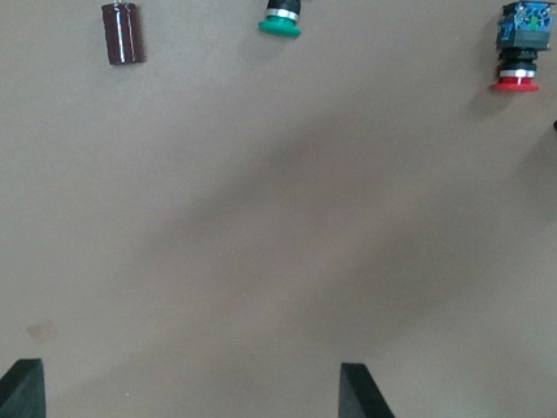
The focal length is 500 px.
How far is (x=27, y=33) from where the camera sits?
0.431 metres

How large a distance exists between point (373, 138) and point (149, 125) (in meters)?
0.217

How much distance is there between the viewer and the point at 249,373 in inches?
22.03

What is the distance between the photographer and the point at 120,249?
501 millimetres

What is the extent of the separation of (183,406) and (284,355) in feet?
0.424

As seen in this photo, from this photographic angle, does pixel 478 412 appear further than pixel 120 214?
Yes

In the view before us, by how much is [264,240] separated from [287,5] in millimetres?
227

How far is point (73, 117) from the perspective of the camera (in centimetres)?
45.8

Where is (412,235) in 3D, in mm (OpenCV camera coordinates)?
(136, 27, 534)

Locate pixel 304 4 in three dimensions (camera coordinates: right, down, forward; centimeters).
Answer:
(2.3, -18.7, 45.5)

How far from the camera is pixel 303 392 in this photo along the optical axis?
1.885ft

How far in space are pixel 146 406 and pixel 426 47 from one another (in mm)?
477

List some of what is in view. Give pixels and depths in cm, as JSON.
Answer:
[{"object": "red button", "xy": [523, 44], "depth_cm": 46.3}]

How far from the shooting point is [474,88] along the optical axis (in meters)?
0.498

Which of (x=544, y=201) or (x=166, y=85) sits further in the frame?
(x=544, y=201)

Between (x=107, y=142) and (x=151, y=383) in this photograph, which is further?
(x=151, y=383)

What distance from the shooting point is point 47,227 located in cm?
48.5

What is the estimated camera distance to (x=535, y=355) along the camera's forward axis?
594 mm
